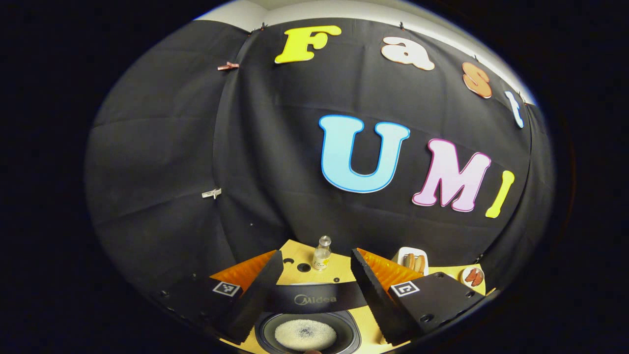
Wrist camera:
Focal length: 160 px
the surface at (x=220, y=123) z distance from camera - 59.6 cm
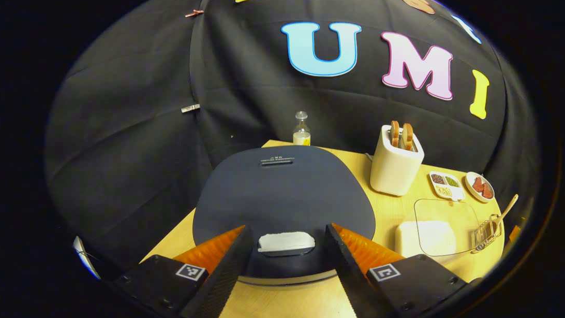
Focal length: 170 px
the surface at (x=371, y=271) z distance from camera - 6.3 cm
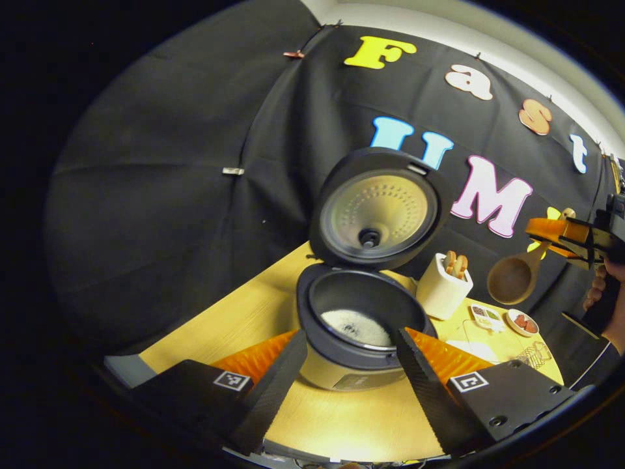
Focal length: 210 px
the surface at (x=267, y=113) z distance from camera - 75.2 cm
